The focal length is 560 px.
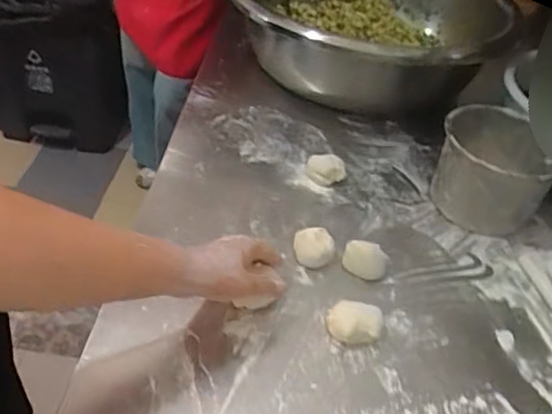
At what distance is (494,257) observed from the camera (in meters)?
0.694

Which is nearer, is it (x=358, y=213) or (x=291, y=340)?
(x=291, y=340)

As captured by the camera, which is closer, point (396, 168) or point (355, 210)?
point (355, 210)

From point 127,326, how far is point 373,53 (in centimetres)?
49.6

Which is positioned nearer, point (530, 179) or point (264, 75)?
point (530, 179)

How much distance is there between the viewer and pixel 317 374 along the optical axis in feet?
1.782

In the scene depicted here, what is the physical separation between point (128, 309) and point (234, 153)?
0.311 m

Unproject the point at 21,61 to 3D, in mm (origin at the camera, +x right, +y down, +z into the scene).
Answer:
(-806, -462, 1750)

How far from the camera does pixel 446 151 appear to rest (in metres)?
0.708

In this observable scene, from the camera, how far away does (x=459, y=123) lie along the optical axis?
0.756 meters

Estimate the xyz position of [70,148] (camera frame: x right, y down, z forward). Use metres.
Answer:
(-0.713, -0.201, 1.918)

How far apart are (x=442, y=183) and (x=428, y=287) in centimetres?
15.6

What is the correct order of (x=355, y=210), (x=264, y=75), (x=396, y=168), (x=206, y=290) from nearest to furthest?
1. (x=206, y=290)
2. (x=355, y=210)
3. (x=396, y=168)
4. (x=264, y=75)

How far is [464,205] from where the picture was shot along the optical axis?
72.2 cm

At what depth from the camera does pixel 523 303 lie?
64.4 centimetres

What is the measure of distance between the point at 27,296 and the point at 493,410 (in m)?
0.431

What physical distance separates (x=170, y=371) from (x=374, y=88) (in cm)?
56.8

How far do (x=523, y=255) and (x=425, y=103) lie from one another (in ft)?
1.210

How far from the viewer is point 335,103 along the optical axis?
3.112 feet

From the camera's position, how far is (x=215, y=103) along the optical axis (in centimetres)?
90.1

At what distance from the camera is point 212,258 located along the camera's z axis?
48.8 cm

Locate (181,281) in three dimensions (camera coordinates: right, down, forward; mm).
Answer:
(-81, 64, 476)

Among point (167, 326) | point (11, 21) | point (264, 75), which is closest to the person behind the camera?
point (167, 326)
